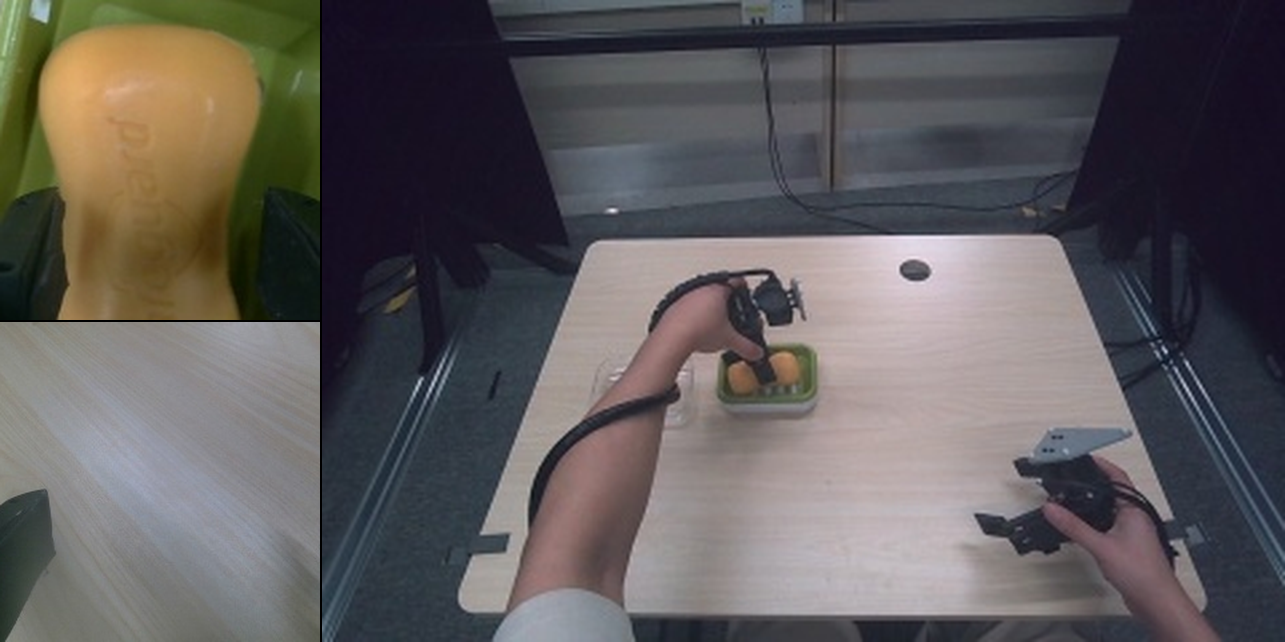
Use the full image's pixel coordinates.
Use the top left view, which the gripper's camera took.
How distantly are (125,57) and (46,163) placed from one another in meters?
0.05

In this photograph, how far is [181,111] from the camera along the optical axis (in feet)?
0.28

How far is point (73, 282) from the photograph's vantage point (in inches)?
3.61

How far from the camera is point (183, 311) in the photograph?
0.09 m

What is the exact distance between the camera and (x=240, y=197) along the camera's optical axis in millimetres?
132

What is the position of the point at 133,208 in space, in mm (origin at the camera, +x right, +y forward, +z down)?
(-5, 88, 9)

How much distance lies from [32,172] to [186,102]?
0.06 meters

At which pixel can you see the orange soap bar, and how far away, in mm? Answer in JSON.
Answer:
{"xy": [150, 206], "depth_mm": 88}

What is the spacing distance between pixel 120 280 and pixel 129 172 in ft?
0.07

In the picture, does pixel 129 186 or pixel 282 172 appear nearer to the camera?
pixel 129 186

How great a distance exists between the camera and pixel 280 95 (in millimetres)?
140

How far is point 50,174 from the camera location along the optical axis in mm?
125

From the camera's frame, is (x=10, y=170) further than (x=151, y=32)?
Yes

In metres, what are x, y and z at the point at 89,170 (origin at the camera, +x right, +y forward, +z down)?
(-0.013, 0.088, 0.002)

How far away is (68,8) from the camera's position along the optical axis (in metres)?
0.13

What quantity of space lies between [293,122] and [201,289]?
0.06 metres

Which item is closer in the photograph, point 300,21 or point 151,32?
point 151,32

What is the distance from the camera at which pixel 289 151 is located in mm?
137
